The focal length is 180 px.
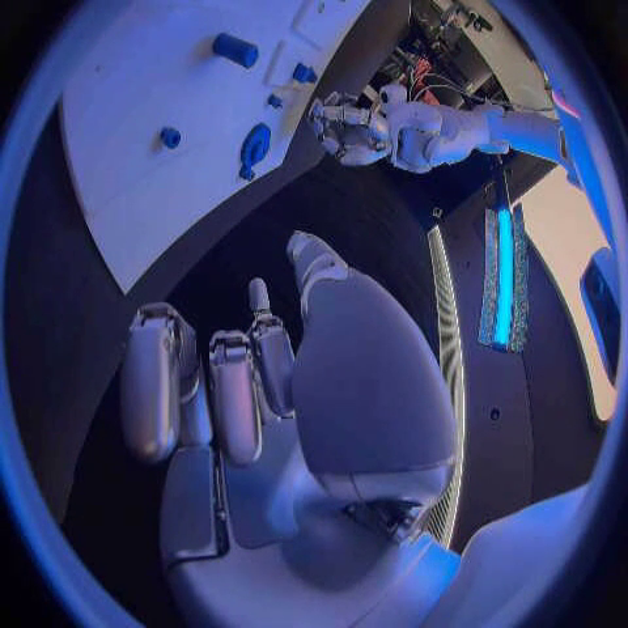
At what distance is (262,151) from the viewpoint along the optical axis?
23.7 cm

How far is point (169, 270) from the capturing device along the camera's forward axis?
0.738 ft

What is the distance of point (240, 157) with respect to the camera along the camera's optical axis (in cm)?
22.2

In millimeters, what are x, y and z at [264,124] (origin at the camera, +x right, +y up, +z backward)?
(-69, 230, -206)

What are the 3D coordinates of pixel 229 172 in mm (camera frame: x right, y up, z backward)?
(-126, 176, -224)

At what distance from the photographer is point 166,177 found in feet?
0.40

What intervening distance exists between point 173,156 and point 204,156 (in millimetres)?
52

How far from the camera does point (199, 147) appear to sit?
138 mm

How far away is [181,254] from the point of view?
0.24 meters

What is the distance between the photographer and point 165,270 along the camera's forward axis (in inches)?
8.42

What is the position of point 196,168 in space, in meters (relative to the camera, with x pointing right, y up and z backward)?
(-0.135, 0.138, -0.157)

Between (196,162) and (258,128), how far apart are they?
108 mm

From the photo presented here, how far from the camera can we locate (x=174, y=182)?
0.14 metres

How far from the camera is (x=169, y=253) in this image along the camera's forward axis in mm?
203
